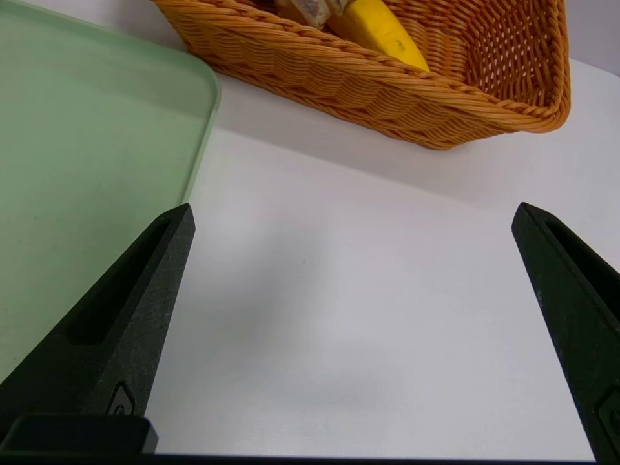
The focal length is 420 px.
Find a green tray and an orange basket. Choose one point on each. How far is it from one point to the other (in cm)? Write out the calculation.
Green tray: at (50, 150), depth ≈ 25.7 cm
Orange basket: at (230, 33), depth ≈ 23.4 cm
Difference in the image plane ≈ 13.2 cm
Depth difference = 25.7 − 23.4 = 2.3 cm
Straight-line distance = √(difference in the image plane² + depth difference²) = √(13.2² + 2.3²) = 13.4 cm
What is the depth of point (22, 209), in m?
0.240
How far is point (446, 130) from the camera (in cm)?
29.4
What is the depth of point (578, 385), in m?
0.084
